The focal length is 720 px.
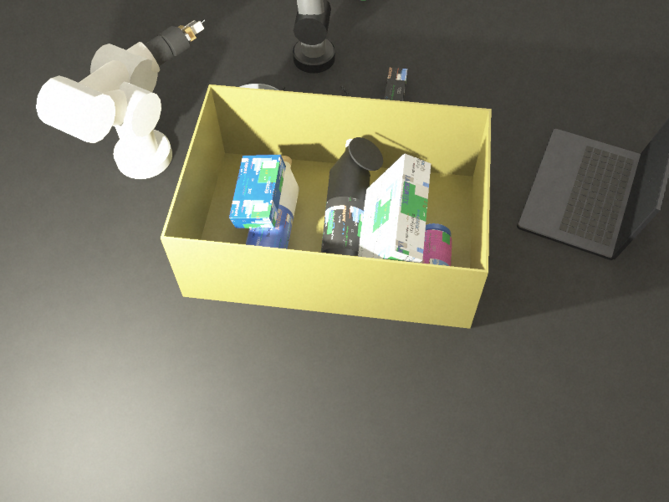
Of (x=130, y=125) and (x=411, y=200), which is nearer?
(x=411, y=200)

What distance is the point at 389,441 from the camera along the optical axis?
1338 mm

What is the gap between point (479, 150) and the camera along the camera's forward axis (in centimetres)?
159.2

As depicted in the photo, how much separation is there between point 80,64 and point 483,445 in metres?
1.395

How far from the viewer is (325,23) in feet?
5.747

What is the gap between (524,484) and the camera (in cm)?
129.2

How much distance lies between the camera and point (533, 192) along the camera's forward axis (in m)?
1.634

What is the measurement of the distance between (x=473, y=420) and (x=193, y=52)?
120.1cm

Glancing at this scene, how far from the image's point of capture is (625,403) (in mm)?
1372

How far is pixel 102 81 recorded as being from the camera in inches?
58.54

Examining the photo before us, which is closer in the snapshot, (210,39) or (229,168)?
(229,168)

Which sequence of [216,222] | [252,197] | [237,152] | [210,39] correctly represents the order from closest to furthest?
1. [252,197]
2. [216,222]
3. [237,152]
4. [210,39]

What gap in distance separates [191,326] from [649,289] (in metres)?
0.958

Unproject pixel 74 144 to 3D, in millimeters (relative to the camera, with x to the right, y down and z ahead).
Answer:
(-633, -259, 1745)

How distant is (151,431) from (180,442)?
0.197ft

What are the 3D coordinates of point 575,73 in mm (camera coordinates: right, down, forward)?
(624, -459, 1857)

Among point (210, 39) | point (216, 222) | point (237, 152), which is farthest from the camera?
point (210, 39)

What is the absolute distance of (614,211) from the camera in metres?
1.602

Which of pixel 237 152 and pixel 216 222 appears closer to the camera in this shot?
pixel 216 222

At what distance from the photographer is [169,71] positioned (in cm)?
187.8

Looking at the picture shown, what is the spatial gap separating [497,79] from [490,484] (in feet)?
3.395

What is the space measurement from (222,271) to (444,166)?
0.588m

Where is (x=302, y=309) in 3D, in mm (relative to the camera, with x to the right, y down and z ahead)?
(-67, 120, 1488)
